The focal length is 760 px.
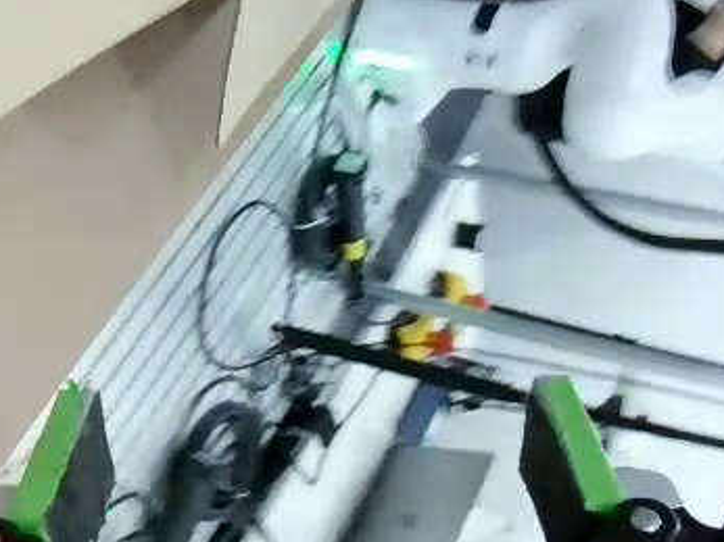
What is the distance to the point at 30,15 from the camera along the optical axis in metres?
0.260

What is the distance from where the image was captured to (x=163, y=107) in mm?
452

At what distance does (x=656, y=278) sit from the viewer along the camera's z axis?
3.126 m

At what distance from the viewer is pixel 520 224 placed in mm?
3356

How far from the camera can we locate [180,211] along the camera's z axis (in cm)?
49.4

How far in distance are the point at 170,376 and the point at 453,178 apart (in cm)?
72.4

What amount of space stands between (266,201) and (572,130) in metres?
0.376

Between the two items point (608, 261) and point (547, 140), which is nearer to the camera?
point (547, 140)

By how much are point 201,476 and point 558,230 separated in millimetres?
2749

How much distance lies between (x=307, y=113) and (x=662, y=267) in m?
2.618

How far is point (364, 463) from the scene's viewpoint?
1309 mm

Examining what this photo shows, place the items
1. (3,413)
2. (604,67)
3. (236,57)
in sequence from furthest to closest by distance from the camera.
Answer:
(604,67) → (3,413) → (236,57)

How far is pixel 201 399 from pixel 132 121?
0.480 metres

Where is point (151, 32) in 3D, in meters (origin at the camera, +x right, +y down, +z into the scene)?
(-0.124, -0.141, 0.421)

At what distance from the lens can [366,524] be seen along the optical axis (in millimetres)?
1335

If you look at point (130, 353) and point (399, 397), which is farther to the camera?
point (399, 397)

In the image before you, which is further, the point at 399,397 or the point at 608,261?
the point at 608,261

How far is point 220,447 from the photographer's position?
90.2 cm

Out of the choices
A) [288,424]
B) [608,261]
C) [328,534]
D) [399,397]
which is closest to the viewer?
[288,424]

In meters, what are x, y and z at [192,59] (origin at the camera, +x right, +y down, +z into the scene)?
(-0.108, -0.136, 0.464)

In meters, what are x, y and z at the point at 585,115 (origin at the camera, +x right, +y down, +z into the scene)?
(0.268, -0.179, 0.861)

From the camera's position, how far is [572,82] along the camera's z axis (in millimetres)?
874

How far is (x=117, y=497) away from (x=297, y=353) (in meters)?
0.354
